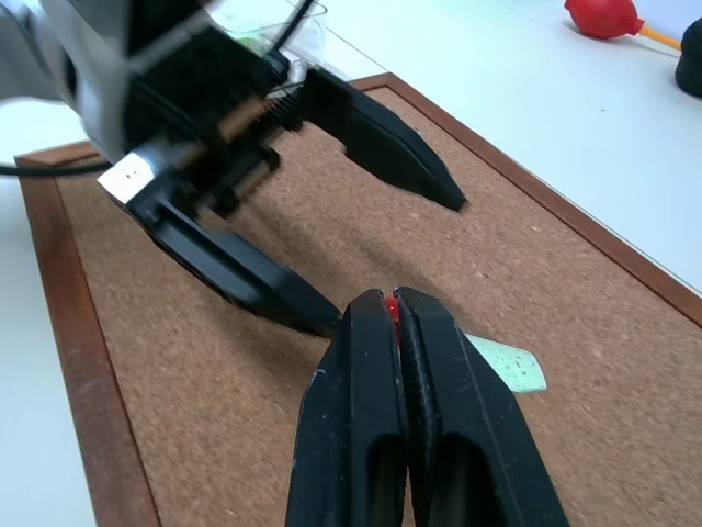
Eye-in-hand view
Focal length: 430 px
In terms of depth, which comes first from the camera: point [57, 92] or point [509, 281]?
point [57, 92]
Estimate the camera's range to point [25, 74]. Round it. Write numbers in words.
seven inches
Find the depth of point [700, 217]. Round it. Write numbers in words.
eleven inches
